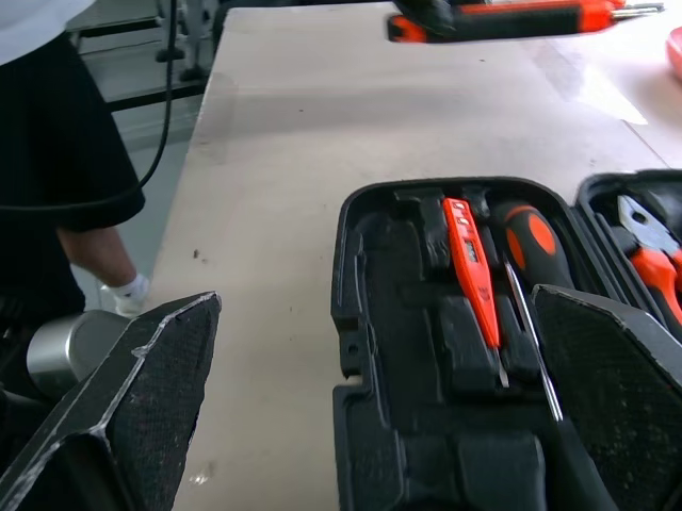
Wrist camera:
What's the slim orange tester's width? Approx. 0.017 metres.
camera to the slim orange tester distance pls Approx. 0.217 metres.
